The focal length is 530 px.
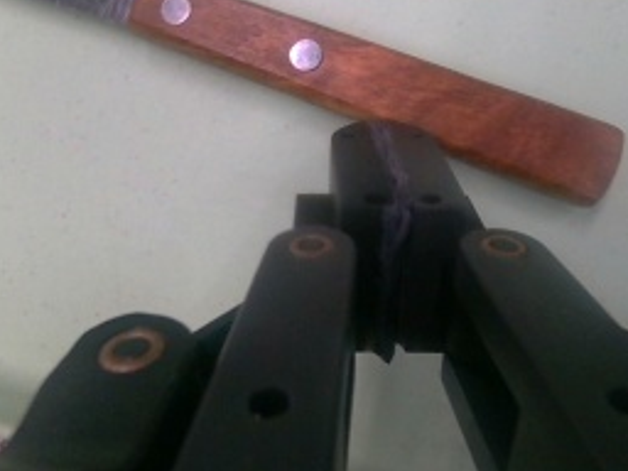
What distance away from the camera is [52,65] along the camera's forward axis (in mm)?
117

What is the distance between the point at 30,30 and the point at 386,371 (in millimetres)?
106

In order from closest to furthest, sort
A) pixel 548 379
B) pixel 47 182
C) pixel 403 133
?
pixel 548 379 → pixel 403 133 → pixel 47 182

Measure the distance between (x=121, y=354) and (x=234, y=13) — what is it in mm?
68

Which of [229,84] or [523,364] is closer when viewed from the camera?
[523,364]

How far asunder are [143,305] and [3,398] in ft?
0.116

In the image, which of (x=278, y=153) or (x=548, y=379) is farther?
(x=278, y=153)

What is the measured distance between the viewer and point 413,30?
106 millimetres

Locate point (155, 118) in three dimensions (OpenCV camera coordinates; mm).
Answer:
(-34, -25, 115)

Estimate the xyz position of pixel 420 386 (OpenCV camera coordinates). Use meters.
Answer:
(0.022, 0.031, 0.111)

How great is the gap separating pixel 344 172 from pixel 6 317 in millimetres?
85

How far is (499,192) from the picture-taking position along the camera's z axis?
106mm

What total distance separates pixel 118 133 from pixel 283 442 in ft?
0.286

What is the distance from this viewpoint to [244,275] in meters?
0.114

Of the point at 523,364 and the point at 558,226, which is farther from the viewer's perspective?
the point at 558,226

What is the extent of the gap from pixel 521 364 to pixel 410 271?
0.083 feet

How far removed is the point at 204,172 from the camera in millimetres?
114

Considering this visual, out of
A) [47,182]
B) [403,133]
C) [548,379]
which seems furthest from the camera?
[47,182]

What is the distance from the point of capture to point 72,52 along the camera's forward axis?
116 mm

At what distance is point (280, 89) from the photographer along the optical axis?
0.105m

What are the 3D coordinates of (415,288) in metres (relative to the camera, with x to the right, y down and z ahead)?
(0.016, 0.008, 0.083)

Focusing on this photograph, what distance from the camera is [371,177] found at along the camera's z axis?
87mm

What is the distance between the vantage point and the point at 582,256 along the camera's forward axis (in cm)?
10.5
